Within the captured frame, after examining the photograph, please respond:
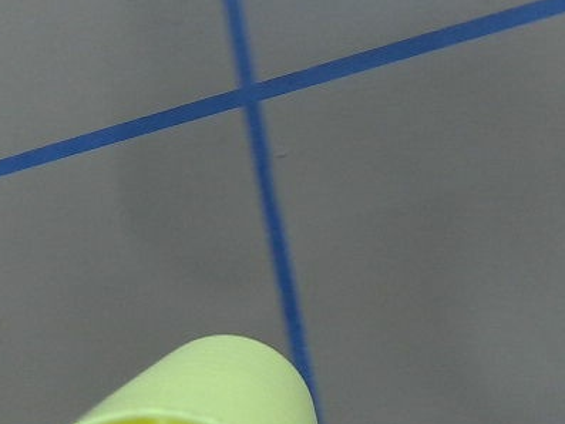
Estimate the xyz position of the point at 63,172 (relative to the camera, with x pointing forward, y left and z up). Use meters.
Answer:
(0.397, 0.133, 0.024)

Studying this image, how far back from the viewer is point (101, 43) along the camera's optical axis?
389 mm

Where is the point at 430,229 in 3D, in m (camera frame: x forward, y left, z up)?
(0.351, -0.079, -0.009)

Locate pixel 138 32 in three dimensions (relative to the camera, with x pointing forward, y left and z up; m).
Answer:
(0.384, 0.085, 0.107)

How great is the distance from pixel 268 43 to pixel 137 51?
80mm

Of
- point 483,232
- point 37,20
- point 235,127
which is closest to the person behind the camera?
point 483,232

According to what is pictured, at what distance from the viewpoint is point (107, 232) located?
0.392 metres

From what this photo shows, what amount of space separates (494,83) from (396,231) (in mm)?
93

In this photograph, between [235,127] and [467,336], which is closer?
[467,336]

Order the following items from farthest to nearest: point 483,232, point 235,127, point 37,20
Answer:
point 37,20 > point 235,127 > point 483,232

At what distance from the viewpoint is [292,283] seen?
36.9 centimetres

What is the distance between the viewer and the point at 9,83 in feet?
1.325

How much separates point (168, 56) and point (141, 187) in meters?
0.078

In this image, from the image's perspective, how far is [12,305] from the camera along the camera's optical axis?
407 millimetres

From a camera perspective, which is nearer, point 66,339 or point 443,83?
point 443,83

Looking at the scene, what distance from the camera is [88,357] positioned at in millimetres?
397

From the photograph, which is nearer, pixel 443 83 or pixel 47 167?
pixel 443 83

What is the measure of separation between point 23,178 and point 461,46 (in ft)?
0.884

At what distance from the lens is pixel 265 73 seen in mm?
368

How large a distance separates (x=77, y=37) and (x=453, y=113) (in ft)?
0.740

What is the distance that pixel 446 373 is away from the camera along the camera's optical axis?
352 millimetres

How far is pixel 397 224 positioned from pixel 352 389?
9.4 cm

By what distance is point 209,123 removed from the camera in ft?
1.235
